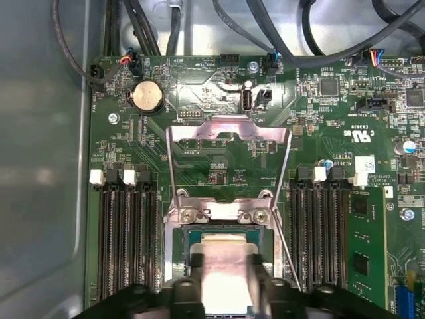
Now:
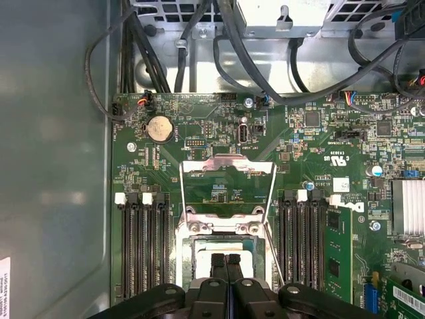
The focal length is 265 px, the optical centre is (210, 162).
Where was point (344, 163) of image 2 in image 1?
[368, 139]
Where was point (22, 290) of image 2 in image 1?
out of view
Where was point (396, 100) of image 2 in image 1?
out of view
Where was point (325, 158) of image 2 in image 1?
[344, 133]
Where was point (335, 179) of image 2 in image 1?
[357, 158]
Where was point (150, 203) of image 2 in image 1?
[133, 182]
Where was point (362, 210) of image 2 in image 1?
[391, 195]
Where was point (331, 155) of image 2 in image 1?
[352, 130]
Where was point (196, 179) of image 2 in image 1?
[191, 156]
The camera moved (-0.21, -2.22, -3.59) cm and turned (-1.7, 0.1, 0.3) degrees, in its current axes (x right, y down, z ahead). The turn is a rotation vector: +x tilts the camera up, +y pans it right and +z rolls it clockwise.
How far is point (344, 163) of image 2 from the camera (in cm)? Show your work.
Same point in image 1: (368, 139)
Lens distortion: small
Without the rotation = (368, 139) rotated by (1.7, -0.1, -0.3) degrees = (368, 130)
Disparity in y = 130 - 163 = -33 px
Pixels from centre = 130 - 162 = -32 px
Depth = (focal length × move down - pixels from centre × move ahead) / disparity = (265 × (-2.22) - (-32) × (-3.59)) / (-33) = (-588.3 - 114.88) / (-33) = -703.18 / (-33) = 21.3 cm
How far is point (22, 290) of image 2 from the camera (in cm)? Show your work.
Same point in image 1: out of view, so can't triangulate
Estimated depth ≈ 11.6 cm
